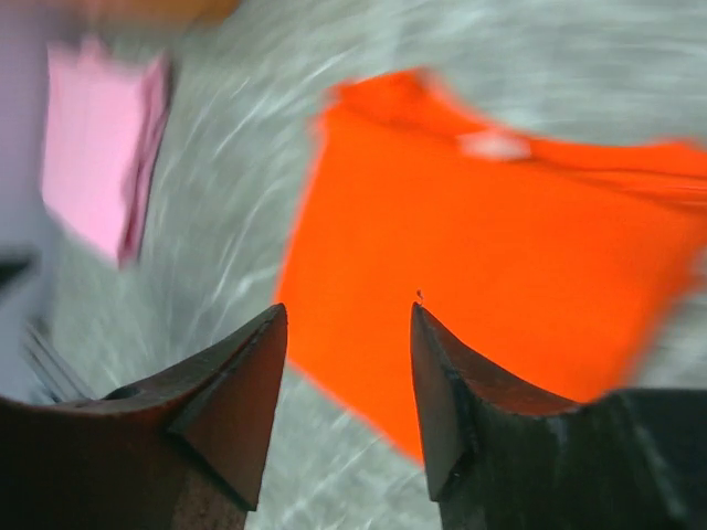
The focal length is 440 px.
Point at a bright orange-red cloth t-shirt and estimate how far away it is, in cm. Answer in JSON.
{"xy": [554, 253], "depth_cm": 23.1}
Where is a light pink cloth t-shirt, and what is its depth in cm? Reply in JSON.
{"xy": [106, 116], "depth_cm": 48.2}
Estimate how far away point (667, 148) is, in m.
0.214
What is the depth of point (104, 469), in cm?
5.2
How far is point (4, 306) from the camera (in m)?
0.646
